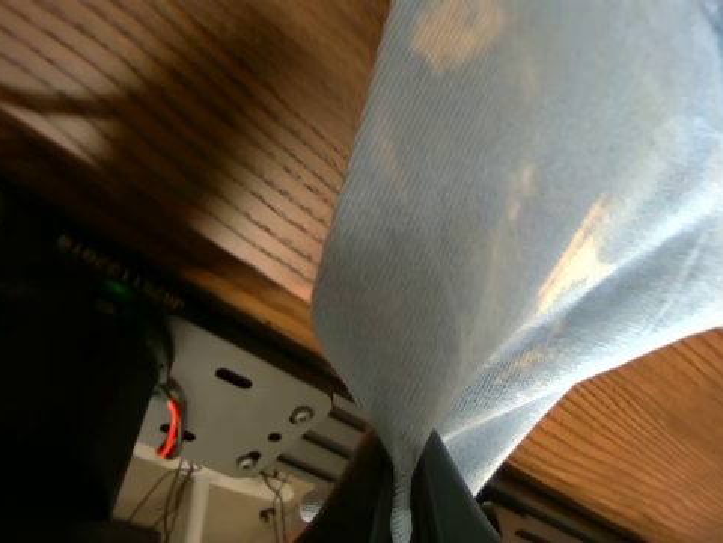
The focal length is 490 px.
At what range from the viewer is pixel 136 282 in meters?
0.175

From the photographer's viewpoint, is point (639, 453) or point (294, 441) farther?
point (639, 453)

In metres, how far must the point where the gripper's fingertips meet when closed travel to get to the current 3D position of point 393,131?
0.116

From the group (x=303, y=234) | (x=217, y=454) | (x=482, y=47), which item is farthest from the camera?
(x=217, y=454)

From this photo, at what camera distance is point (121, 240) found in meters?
0.195

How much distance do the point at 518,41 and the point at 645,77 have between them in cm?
5.3

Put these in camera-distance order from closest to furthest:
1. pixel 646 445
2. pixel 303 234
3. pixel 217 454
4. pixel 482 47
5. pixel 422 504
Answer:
pixel 422 504
pixel 482 47
pixel 303 234
pixel 217 454
pixel 646 445

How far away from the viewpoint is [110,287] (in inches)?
6.66

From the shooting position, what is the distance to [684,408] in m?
0.291

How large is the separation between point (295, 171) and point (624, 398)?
23.5 centimetres

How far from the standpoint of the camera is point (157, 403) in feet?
0.676

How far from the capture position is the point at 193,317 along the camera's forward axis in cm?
18.5

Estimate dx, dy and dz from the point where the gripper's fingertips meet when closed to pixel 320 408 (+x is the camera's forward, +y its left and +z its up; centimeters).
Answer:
(12.3, 2.5, -2.6)

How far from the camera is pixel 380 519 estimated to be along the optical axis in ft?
0.210

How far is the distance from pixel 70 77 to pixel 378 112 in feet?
0.324

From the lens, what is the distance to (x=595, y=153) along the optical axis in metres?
0.188

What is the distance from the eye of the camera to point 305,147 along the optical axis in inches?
7.12

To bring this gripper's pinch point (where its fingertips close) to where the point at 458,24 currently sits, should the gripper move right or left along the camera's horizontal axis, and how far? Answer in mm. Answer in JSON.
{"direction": "right", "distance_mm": 25}

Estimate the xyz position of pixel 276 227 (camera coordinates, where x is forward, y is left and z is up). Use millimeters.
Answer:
(198, 33, 18)

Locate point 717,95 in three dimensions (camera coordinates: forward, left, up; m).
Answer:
(0.180, -0.140, 0.069)

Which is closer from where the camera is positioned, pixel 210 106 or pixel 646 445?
pixel 210 106

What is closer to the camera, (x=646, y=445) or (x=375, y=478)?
(x=375, y=478)

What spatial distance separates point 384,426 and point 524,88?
0.457 ft

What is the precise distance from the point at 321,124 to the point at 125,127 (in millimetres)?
66

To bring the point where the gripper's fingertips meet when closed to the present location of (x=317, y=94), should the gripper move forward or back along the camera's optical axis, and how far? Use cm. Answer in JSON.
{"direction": "forward", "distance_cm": 7.6}

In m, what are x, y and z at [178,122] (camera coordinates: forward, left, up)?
(0.172, 0.062, 0.051)

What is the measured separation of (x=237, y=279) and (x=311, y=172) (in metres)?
0.057
